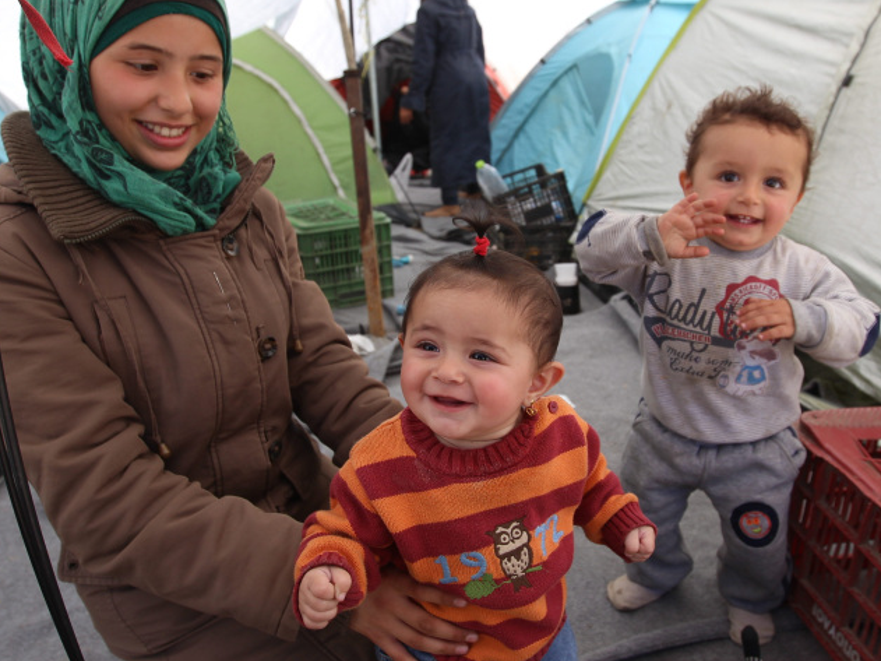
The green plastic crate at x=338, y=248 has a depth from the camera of 2.8 meters.
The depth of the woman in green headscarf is 1.1 meters.
